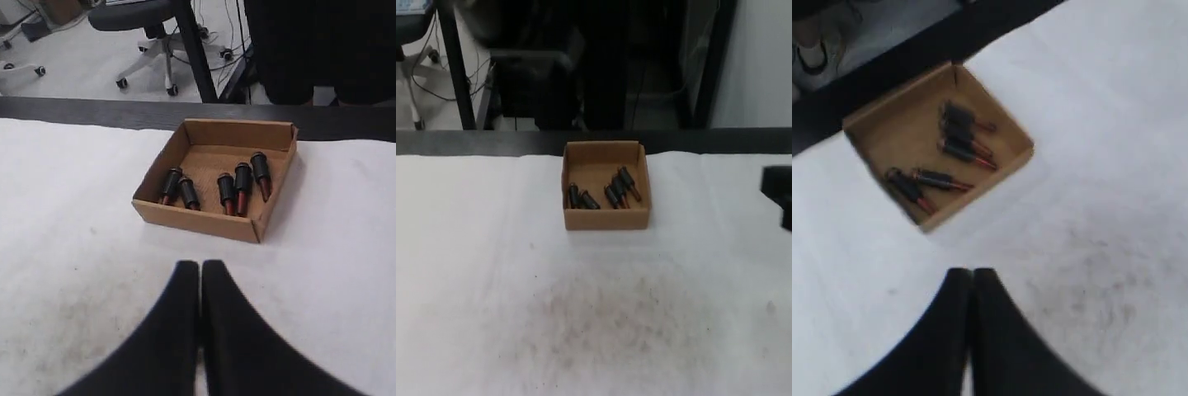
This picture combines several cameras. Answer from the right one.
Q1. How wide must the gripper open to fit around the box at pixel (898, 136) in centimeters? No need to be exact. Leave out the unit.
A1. 17

